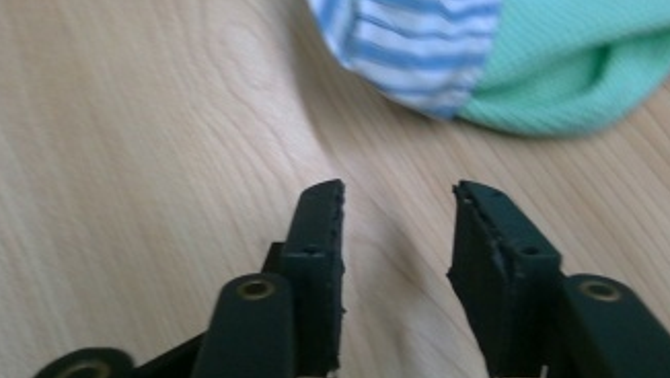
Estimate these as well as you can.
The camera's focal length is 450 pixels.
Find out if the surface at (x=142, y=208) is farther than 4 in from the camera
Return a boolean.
True

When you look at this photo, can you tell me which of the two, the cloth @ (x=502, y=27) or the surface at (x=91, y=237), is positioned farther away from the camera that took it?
The cloth @ (x=502, y=27).

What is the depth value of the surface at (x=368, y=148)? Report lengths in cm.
13.8 cm.

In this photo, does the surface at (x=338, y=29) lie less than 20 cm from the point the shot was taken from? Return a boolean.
True

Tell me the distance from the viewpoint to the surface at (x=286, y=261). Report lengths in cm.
7.4 cm.

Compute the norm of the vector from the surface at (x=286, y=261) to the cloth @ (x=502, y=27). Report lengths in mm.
117 mm.

